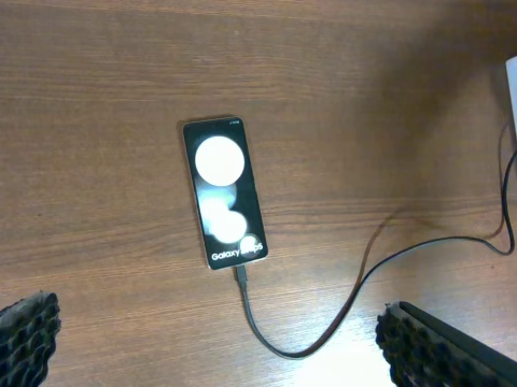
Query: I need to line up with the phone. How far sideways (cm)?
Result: 0.4 centimeters right, approximately.
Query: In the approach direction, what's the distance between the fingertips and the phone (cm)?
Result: About 27.2 centimeters, forward only.
